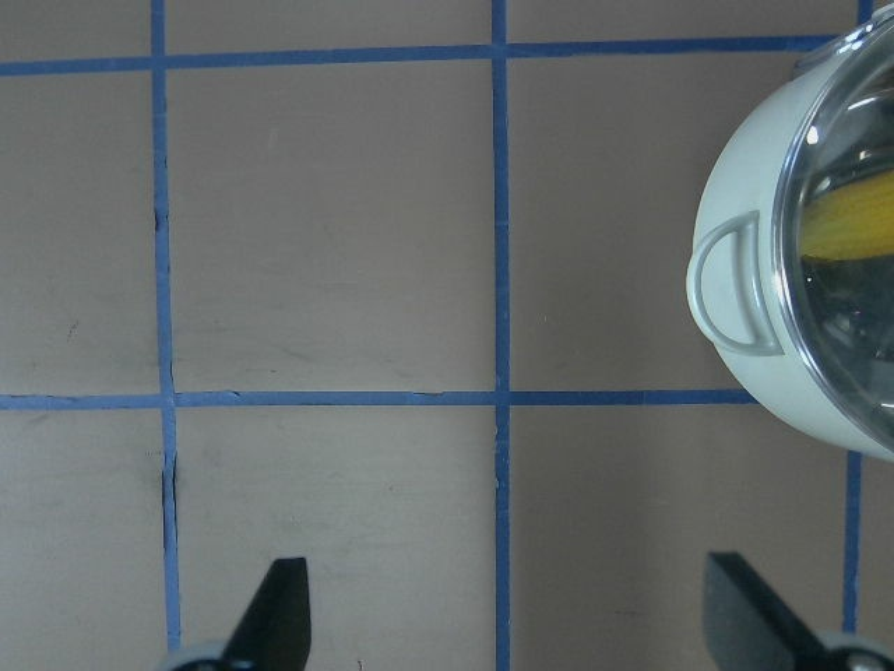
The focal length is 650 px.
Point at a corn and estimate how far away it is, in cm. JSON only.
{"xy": [848, 222], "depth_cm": 35.0}
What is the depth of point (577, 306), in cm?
44.5
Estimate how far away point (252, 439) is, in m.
0.461
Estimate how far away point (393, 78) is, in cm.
44.4
